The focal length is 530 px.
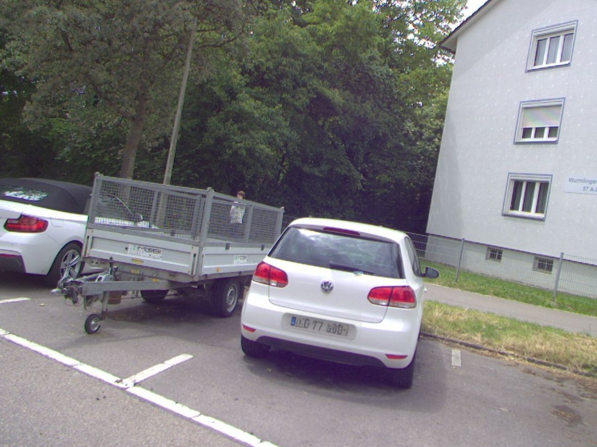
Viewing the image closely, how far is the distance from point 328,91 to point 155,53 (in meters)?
9.08

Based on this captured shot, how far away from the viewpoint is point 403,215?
26458mm

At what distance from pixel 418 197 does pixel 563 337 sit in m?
17.2

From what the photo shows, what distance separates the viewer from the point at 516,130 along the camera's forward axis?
19075 mm

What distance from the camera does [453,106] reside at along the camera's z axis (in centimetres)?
2225

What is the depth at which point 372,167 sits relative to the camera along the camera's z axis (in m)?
23.5

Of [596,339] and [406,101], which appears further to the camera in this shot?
[406,101]

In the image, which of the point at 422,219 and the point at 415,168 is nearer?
the point at 415,168

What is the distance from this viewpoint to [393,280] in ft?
15.4

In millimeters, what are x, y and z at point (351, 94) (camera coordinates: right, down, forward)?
(2284, -5316, 22493)

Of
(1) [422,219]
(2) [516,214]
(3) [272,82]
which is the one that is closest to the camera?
(2) [516,214]

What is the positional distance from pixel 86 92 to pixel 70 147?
9973 mm

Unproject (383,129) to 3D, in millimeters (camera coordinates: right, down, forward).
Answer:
(3667, -3899, 22534)

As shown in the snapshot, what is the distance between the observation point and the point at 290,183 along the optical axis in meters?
21.7

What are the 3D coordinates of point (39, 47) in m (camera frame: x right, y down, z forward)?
(-5.86, -3.87, 12.74)

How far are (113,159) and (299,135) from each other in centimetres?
710

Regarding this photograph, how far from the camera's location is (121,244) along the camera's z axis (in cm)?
626

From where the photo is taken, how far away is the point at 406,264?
4.99 m

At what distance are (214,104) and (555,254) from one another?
530 inches

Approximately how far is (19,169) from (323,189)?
47.8 feet

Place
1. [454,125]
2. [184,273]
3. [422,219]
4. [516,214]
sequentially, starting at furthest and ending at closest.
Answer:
[422,219] > [454,125] > [516,214] > [184,273]

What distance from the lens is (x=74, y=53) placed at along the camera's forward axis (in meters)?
12.6

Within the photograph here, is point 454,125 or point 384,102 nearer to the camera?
point 454,125
